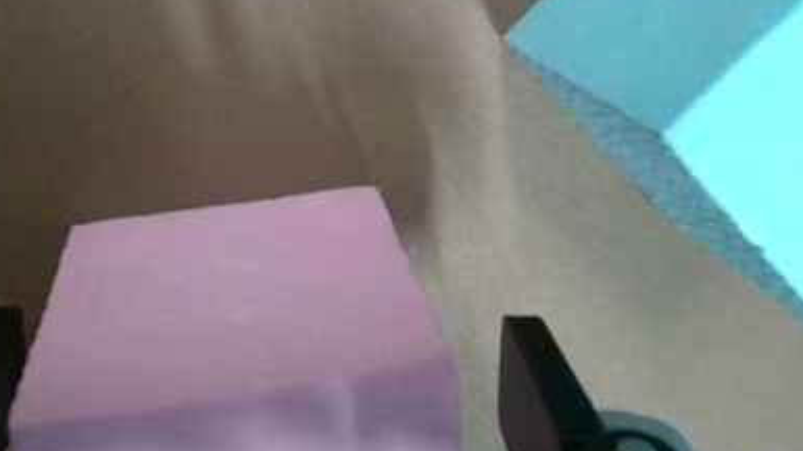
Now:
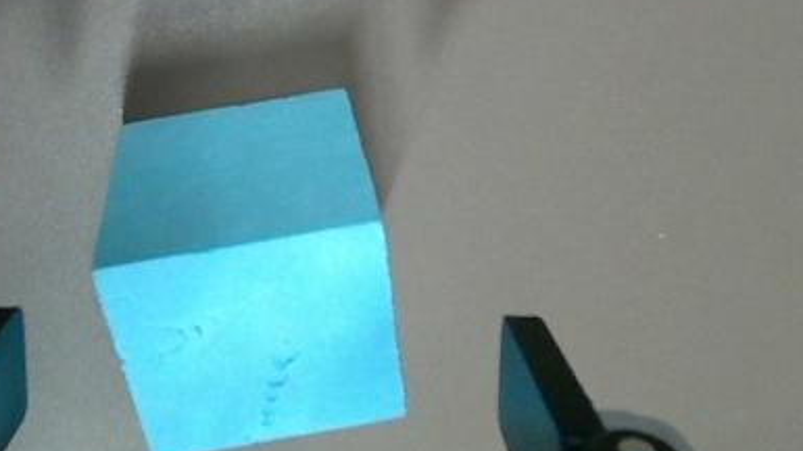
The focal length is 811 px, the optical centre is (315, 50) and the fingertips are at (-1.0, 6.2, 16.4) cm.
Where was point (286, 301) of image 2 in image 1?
out of view
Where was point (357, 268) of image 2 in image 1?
out of view
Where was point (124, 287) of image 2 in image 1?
[711, 135]
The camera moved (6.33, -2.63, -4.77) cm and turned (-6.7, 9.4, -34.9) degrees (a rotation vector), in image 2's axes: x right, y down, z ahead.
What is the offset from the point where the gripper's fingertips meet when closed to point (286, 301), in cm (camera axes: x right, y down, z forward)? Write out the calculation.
In image 1: out of view, so can't triangulate
Depth ~ 17.2 cm
Right of the camera = (x - centre x) * depth / focal length = (286 - 315) * 17.2 / 811 = -0.6 cm
Down from the camera = (y - centre y) * depth / focal length = (301 - 50) * 17.2 / 811 = 5.3 cm
Offset = (right, down, depth) - fingertips = (-0.6, 5.3, 17.2) - (-1.0, 6.2, 16.4) = (0.4, -0.9, 0.8) cm
Would closing now pinch that exact spot? maybe
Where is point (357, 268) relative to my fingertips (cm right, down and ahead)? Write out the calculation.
In image 1: out of view, so can't triangulate
Depth ~ 16.9 cm
Right of the camera = (x - centre x) * depth / focal length = (357 - 315) * 16.9 / 811 = 0.9 cm
Down from the camera = (y - centre y) * depth / focal length = (268 - 50) * 16.9 / 811 = 4.5 cm
Offset = (right, down, depth) - fingertips = (0.9, 4.5, 16.9) - (-1.0, 6.2, 16.4) = (1.9, -1.7, 0.5) cm
Would closing now pinch that exact spot? maybe
